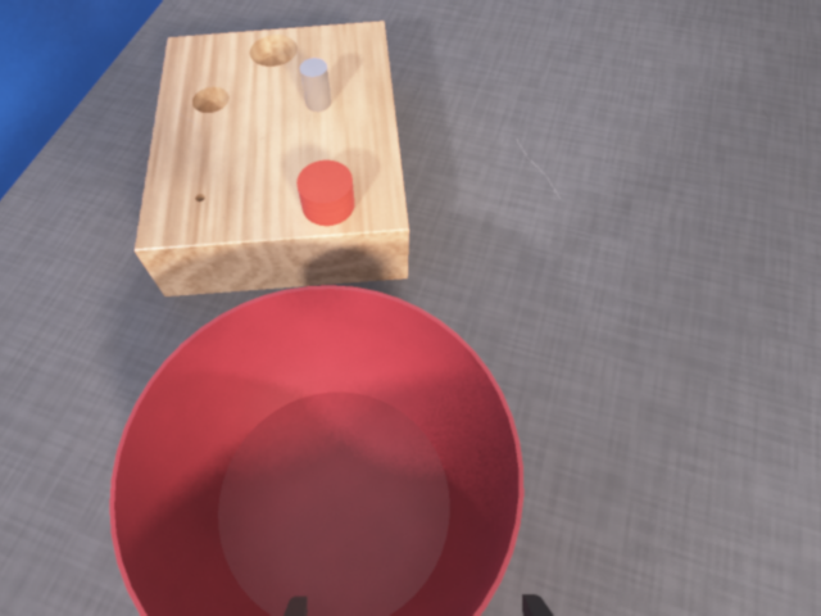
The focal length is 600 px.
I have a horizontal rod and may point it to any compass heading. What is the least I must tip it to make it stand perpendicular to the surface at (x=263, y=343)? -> 11°.
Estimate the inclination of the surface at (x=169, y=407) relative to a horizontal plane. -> 84°.
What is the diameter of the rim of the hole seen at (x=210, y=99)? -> 2.0 cm.
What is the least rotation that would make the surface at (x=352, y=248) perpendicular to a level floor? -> 0°.
